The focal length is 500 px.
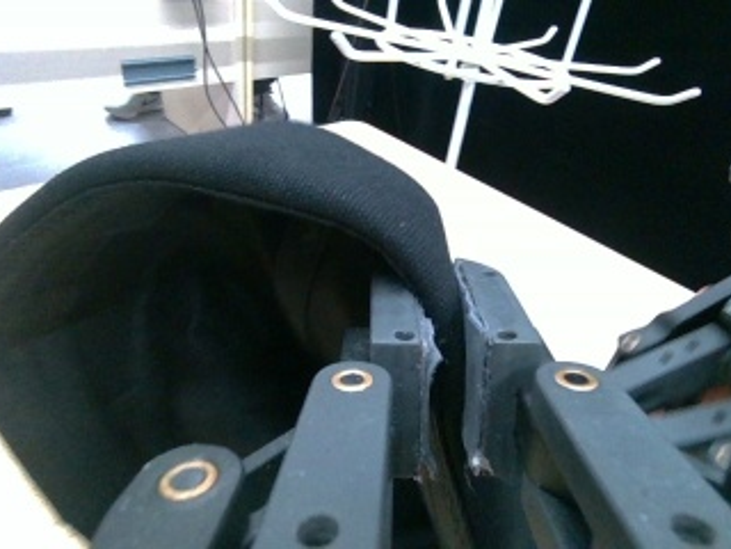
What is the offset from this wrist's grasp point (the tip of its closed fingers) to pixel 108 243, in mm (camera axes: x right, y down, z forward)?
(-92, -17, 40)

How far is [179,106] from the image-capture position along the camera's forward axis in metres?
1.96

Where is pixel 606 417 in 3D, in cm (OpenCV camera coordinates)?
(3.1, 1.8, 6.1)

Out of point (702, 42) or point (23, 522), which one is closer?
point (23, 522)

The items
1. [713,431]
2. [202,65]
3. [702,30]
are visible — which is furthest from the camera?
[202,65]

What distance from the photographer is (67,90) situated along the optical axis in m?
1.34

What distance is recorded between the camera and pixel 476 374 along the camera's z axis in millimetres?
86

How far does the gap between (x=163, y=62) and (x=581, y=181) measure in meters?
1.22

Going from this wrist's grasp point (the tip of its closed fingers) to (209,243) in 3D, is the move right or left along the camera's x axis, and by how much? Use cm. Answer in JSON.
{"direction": "left", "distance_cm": 7.3}

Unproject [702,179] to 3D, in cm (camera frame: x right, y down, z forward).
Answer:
(69.1, -19.4, 98.7)

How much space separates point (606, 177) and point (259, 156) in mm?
1183

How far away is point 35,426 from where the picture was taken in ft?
0.53

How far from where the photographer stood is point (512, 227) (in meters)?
0.53

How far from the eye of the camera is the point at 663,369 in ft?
0.54

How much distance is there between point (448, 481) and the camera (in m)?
0.09

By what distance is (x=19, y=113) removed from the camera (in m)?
1.94

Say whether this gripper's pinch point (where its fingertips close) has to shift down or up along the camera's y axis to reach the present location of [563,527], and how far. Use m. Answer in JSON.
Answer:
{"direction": "down", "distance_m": 0.025}

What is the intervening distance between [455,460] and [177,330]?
0.14 m

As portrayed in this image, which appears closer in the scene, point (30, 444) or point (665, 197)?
point (30, 444)

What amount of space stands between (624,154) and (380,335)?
117.2cm

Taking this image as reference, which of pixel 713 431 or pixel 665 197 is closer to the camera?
pixel 713 431

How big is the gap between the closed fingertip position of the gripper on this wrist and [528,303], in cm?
33.6

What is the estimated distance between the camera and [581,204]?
116.4 cm

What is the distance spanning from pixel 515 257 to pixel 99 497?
39.8 cm

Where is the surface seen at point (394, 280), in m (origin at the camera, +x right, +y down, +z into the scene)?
(0.006, 0.001, 0.099)

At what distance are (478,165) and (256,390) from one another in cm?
122.2

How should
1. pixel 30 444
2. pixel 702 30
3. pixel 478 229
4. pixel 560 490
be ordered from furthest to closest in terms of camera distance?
pixel 702 30, pixel 478 229, pixel 30 444, pixel 560 490
